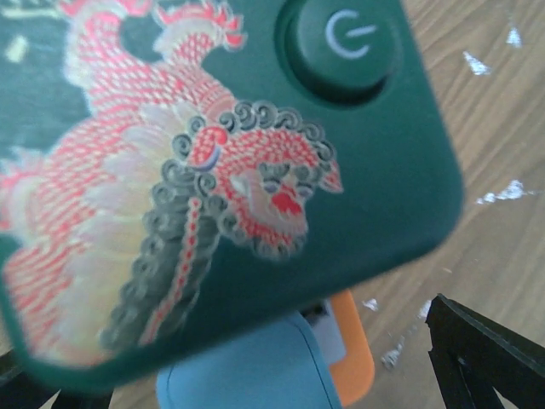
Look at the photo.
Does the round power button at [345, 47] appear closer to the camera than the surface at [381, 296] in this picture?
Yep
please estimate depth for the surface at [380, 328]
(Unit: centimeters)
13.7 centimeters
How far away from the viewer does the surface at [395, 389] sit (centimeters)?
13.7 centimeters
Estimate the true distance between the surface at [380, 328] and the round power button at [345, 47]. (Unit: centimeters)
12.6 centimeters
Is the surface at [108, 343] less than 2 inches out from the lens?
Yep
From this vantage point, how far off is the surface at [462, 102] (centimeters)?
14.7 centimeters
